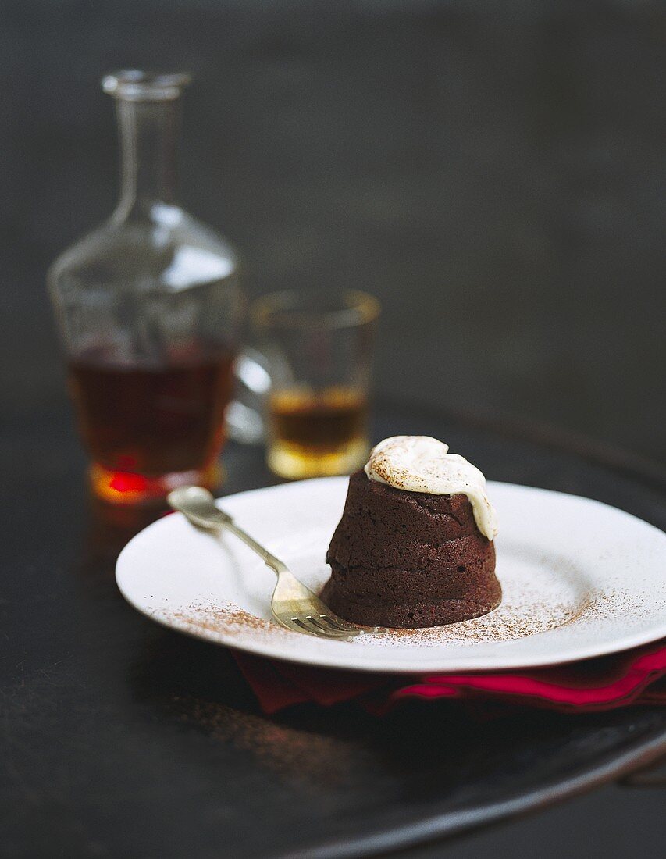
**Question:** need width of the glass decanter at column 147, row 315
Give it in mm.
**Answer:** Edge to edge, the glass decanter at column 147, row 315 spans 96 mm.

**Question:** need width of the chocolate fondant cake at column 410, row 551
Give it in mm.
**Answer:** Edge to edge, the chocolate fondant cake at column 410, row 551 spans 75 mm.

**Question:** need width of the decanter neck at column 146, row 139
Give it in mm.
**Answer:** Edge to edge, the decanter neck at column 146, row 139 spans 30 mm.

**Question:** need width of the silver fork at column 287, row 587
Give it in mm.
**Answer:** Edge to edge, the silver fork at column 287, row 587 spans 22 mm.

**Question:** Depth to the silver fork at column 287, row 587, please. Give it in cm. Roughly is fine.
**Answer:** The estimated depth of the silver fork at column 287, row 587 from the camera is 74 cm.

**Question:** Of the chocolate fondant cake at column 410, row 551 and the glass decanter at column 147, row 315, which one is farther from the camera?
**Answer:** Of the two, the glass decanter at column 147, row 315 and the chocolate fondant cake at column 410, row 551, the farther is the glass decanter.

